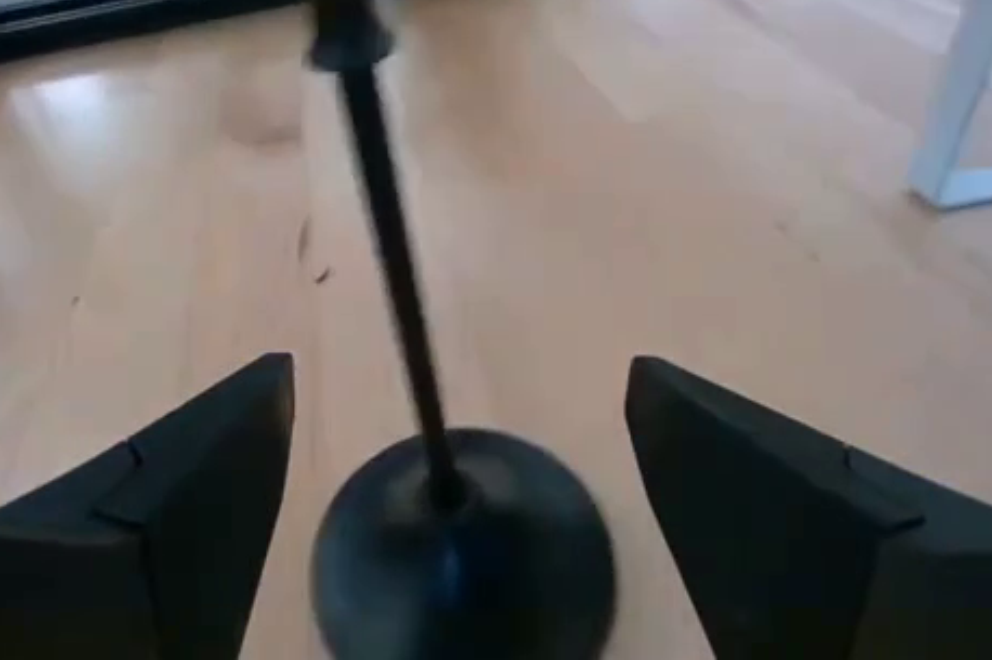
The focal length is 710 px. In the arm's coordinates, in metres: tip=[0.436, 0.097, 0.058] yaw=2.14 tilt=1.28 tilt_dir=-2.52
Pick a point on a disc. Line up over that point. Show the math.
Disc: pixel (479, 583)
Spot straight below the gripper: (470, 386)
Gap right in the picture ≈ -0.005 m
Gap up in the picture ≈ 0.000 m
Picture right, in the arm's axes = (cos(yaw), sin(yaw)) = (cos(2.14), sin(2.14)) = (-0.539, 0.842)
Picture up, in the arm's axes = (-sin(yaw), cos(yaw)) = (-0.842, -0.539)
Move = gap right · picture right + gap up · picture up = -0.005 · (-0.539, 0.842) + 0.000 · (-0.842, -0.539) = (0.003, -0.004) m
Goal = tip + move = (0.436, 0.097) + (0.003, -0.004) = (0.439, 0.093) m
Length of the move = √(0.003² + (-0.004)²) = 0.005 m
Already lined up (within 0.02 m)? 0.005 < 0.02, so yes
